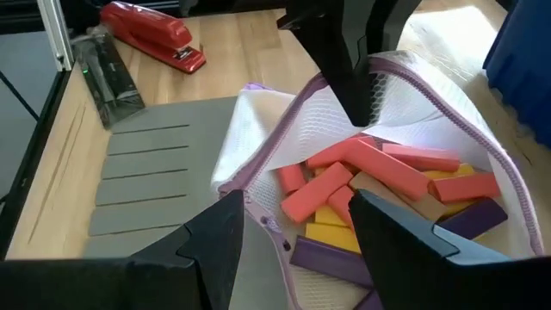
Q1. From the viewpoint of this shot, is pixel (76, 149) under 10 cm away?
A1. no

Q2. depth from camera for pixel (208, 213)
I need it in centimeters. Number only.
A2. 8.1

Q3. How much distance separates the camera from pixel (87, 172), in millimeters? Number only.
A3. 310

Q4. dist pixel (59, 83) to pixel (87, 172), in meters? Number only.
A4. 0.171

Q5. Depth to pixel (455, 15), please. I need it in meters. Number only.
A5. 0.478

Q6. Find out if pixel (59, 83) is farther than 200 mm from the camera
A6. yes

